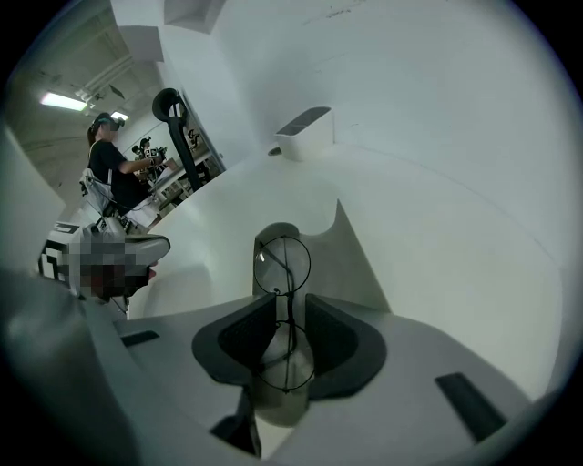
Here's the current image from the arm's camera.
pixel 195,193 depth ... 13 in
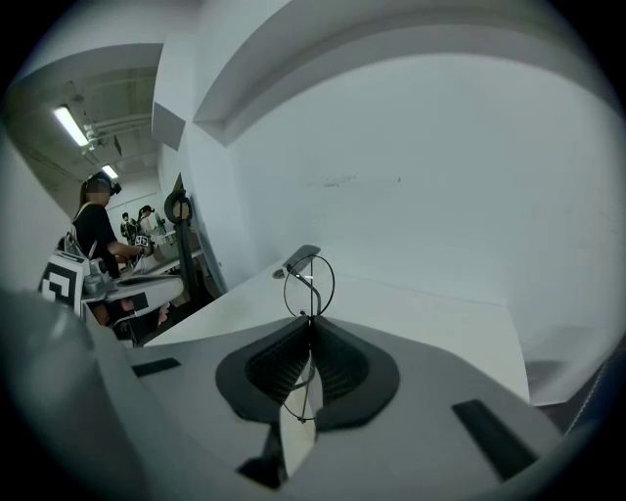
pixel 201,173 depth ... 20 in
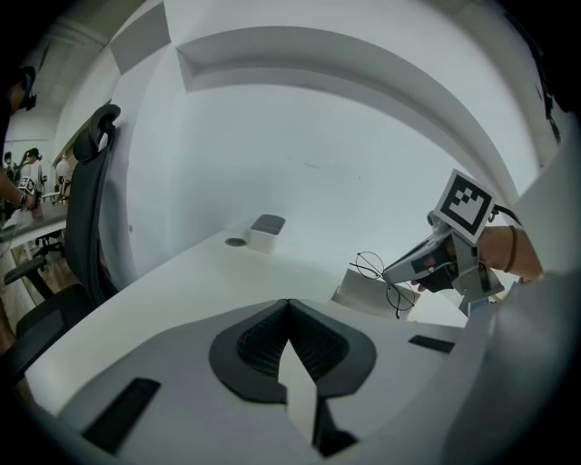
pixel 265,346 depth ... 3 in
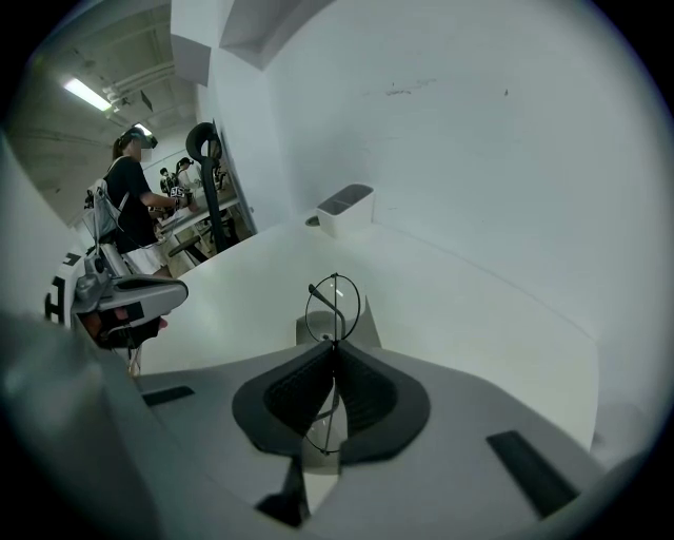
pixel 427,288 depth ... 9 in
